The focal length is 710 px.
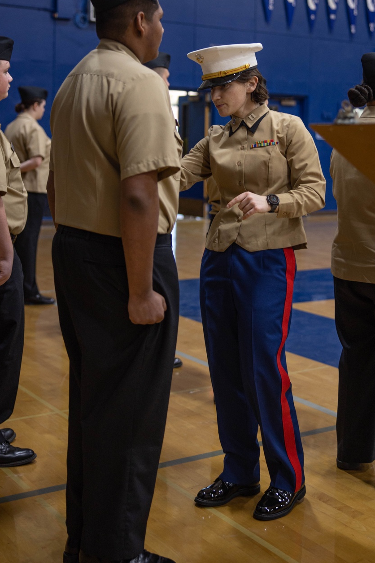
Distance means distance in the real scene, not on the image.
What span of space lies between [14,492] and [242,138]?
5.32 feet

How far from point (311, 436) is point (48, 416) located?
4.26ft

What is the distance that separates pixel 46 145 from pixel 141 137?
4847mm

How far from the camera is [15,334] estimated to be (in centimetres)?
306

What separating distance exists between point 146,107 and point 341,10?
13.1 meters

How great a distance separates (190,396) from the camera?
394cm

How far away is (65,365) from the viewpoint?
445cm

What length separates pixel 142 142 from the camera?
186cm

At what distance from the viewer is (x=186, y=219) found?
1320 centimetres

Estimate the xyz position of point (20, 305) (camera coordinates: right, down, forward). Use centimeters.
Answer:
(-72, 10, 307)

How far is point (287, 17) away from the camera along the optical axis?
13119mm

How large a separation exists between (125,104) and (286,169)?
924 millimetres

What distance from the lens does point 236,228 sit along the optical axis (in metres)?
2.63

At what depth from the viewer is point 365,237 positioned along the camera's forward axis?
279 cm

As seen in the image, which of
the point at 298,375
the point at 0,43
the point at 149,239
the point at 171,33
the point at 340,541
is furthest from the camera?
the point at 171,33

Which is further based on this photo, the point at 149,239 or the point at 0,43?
the point at 0,43

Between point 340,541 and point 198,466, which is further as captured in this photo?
point 198,466

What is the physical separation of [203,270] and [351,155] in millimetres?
1135

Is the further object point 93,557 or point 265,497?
point 265,497

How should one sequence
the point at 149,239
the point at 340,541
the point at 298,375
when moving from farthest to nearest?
1. the point at 298,375
2. the point at 340,541
3. the point at 149,239

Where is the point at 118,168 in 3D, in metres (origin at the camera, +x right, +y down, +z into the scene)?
(-0.19, -0.31, 1.97)

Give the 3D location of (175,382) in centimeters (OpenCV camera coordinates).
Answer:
(-7, 60, 422)

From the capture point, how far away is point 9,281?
2997 millimetres
